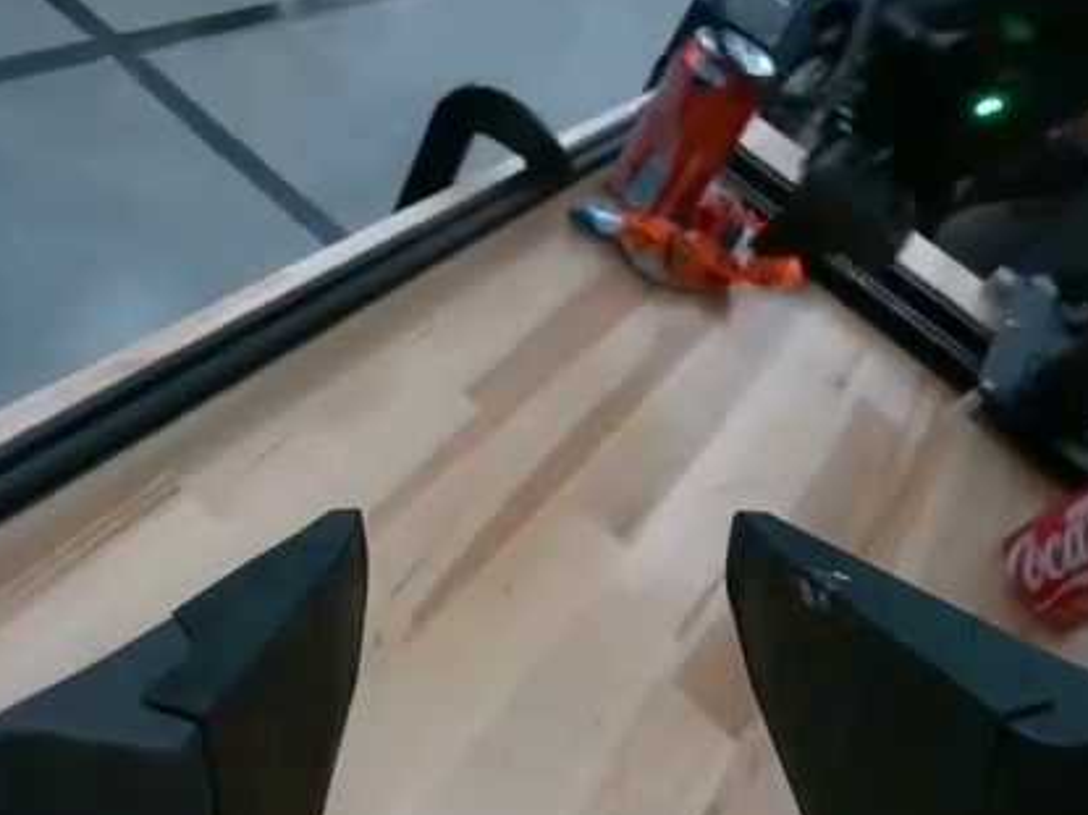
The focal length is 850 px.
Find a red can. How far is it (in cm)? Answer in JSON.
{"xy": [703, 103], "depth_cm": 54.2}
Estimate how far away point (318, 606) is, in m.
0.082
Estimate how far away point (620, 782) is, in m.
0.342
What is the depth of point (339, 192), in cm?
189.4
